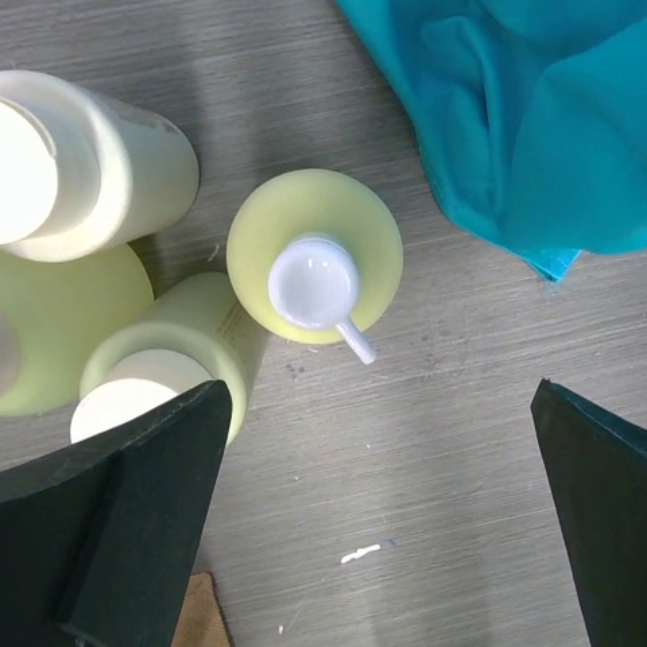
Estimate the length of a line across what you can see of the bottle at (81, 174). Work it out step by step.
Actual size ≈ 6.2 cm
Edge pixels: (81, 88), (81, 256)
Apparent size = 256 - 88 = 168 px
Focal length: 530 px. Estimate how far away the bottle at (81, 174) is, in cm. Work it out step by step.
Depth = focal length * actual size / apparent size = 530 * 6.2 / 168 = 19.6 cm
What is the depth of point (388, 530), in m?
0.40
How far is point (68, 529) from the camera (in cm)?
7.7
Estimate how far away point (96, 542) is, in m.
0.08
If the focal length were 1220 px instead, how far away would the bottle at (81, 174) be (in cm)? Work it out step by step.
Depth = focal length * actual size / apparent size = 1220 * 6.2 / 168 = 45.0 cm
